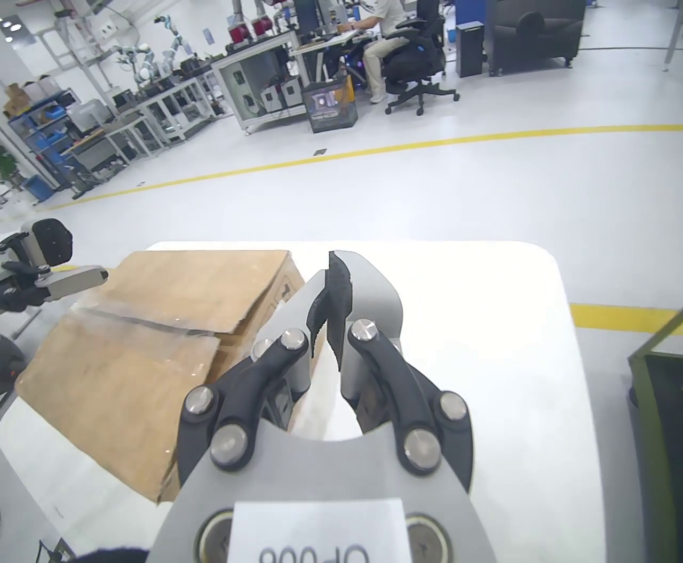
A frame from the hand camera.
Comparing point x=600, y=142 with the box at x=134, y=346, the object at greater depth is point x=600, y=142.
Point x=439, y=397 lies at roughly 0.07m from the camera.
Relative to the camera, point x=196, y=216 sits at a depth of 2.20m.
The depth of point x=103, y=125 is 3.90m.
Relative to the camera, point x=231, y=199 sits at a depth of 2.23m.
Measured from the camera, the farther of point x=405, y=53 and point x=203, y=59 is point x=203, y=59.
